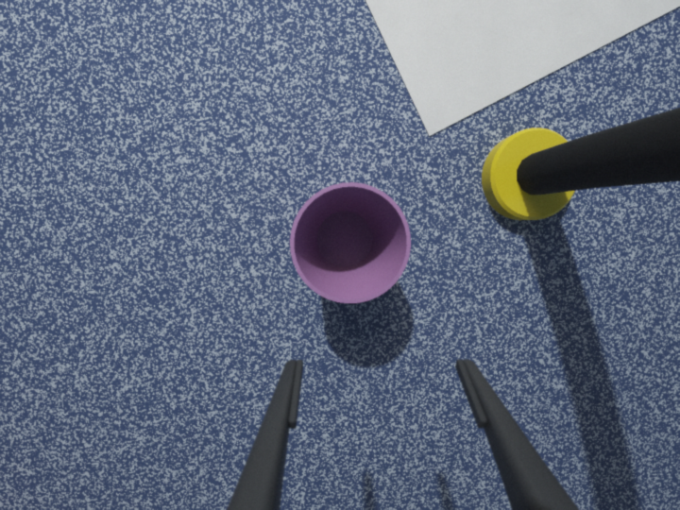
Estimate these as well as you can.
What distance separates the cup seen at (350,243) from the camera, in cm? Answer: 33.7 cm
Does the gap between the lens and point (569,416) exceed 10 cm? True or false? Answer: True
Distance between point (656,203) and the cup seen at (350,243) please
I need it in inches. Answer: 13.0 in
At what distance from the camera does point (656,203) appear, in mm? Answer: 348 mm
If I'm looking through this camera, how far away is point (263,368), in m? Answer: 0.350 m
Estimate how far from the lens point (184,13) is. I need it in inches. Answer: 12.5 in
